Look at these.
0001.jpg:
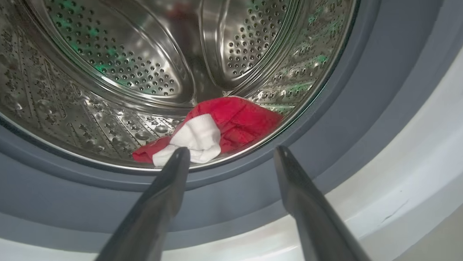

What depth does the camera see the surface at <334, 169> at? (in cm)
16.7 cm.
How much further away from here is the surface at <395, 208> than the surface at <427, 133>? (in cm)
5.1 cm.
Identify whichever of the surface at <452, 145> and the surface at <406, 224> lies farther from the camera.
The surface at <406, 224>.
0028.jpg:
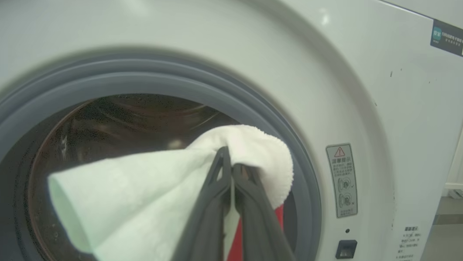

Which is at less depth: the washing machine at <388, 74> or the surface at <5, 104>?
The surface at <5, 104>.
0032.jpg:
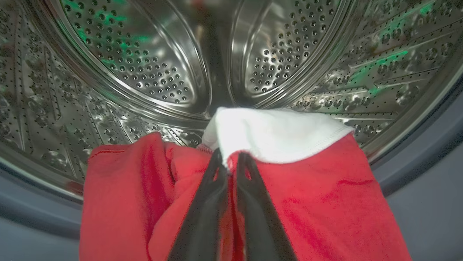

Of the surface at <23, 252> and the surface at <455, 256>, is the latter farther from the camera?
No.
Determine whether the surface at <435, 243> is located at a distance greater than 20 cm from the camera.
No.
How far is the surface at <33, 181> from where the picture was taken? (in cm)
16.0 cm.
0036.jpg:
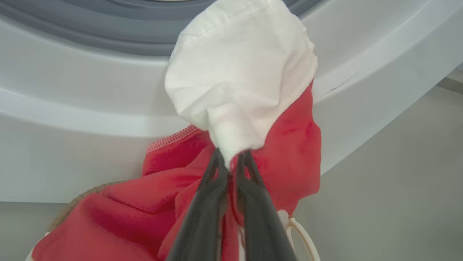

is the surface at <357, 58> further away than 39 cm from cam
No.
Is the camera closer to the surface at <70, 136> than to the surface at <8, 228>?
Yes.
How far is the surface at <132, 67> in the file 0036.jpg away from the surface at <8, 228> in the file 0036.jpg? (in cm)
37.4 cm.
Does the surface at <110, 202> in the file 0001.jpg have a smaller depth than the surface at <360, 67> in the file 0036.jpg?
No.
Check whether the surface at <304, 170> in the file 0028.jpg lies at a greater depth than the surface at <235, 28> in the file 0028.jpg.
Yes.
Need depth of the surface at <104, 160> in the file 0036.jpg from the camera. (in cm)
23.4 cm.
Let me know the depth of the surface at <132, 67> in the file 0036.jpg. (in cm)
16.1 cm.
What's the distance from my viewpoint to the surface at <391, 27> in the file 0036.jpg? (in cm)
15.4 cm.
